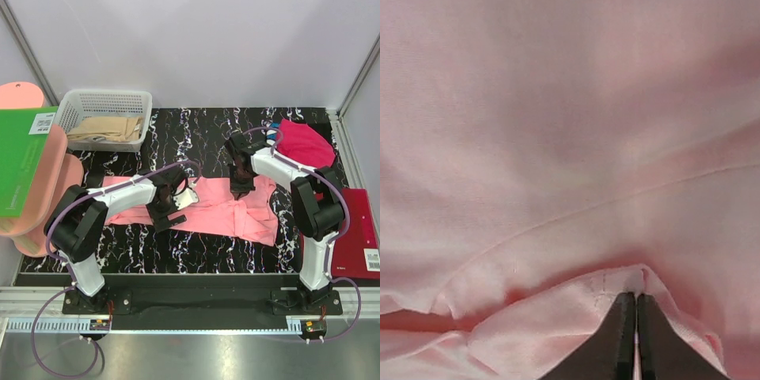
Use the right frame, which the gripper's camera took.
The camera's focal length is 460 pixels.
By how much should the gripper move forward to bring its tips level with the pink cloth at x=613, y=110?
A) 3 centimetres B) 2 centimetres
A
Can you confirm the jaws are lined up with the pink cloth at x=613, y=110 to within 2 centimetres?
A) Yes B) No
B
